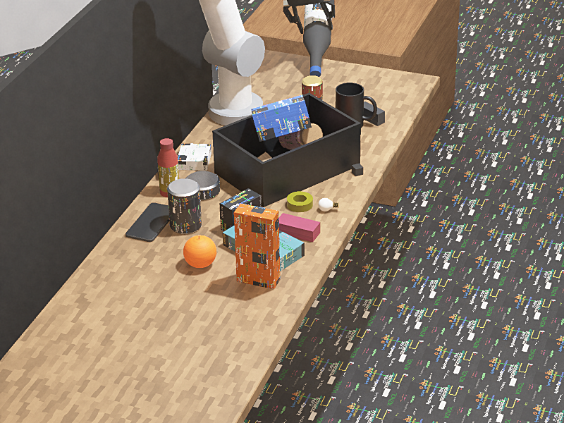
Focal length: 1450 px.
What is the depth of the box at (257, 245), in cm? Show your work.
True size ≈ 9.6 cm
Endpoints: (235, 246), (279, 245)
Size in pixels = √((279 − 235)² + (246 − 245)²) = 44 px
Distance from the camera = focal length × true size / size in pixels = 1450 × 9.6 / 44 = 316.4 cm
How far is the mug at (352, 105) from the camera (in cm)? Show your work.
True size ≈ 7.2 cm
Endpoints: (346, 113), (363, 91)
Size in pixels = √((363 − 346)² + (113 − 91)²) = 28 px
Distance from the camera = focal length × true size / size in pixels = 1450 × 7.2 / 28 = 372.9 cm
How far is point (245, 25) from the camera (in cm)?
449.4
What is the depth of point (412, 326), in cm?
408.8
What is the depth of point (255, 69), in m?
3.697
